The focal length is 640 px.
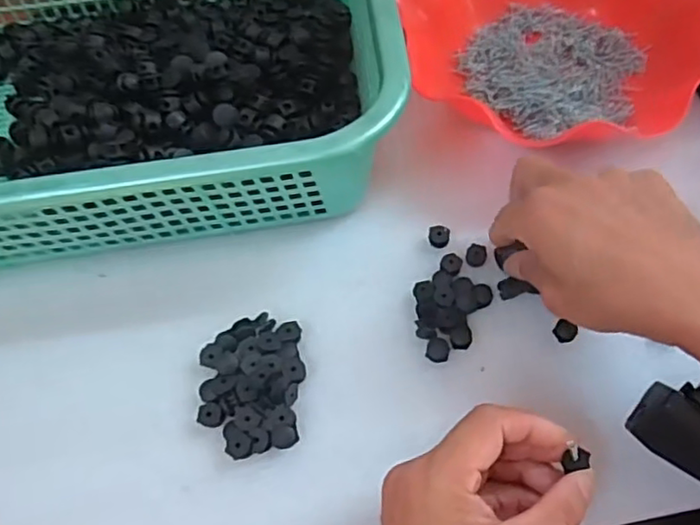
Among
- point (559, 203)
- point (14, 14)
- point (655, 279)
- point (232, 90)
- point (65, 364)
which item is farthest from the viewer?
point (14, 14)

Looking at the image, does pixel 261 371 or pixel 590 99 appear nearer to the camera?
pixel 261 371

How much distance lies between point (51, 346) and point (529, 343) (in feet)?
0.93

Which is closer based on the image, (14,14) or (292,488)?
(292,488)

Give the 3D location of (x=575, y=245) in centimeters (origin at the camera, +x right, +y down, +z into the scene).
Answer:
(10.7, -0.8, 29.0)

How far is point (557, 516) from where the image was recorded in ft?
0.89

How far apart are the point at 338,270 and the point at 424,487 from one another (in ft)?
0.57

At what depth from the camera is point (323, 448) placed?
1.166ft

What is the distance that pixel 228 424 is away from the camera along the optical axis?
0.36 metres

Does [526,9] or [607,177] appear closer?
[607,177]

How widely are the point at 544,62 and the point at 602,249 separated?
0.23 metres

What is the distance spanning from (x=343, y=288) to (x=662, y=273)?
0.20m

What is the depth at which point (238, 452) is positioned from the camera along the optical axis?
353 mm

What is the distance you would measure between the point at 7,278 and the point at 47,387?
8.3cm

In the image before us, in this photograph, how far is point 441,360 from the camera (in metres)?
0.37

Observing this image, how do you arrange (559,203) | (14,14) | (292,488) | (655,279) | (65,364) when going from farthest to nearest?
(14,14), (65,364), (292,488), (559,203), (655,279)

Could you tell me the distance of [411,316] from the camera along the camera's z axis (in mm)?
382

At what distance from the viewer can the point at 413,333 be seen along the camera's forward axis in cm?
37.6

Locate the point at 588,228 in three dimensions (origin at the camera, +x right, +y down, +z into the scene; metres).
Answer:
(0.114, -0.016, 0.289)

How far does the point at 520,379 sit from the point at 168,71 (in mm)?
325

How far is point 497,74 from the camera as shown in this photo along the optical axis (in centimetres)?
46.4

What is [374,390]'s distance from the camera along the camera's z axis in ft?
1.20

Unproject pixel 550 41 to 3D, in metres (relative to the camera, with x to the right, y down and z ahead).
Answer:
(0.156, -0.172, 0.476)
